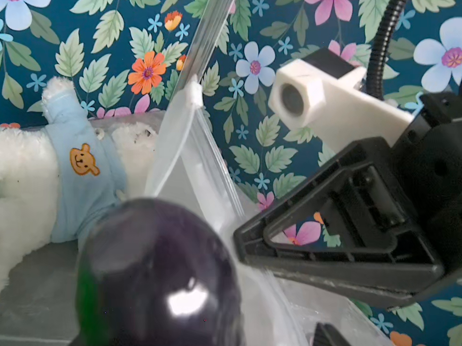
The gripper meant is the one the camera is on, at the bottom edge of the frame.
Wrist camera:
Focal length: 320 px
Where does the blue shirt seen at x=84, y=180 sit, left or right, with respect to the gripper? Should be left.
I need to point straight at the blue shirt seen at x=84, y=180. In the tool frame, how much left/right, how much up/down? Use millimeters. Move the gripper 139 millimeters left and 84 millimeters down.
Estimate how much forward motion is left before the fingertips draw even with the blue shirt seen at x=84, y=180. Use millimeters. Around 234 millimeters to go.
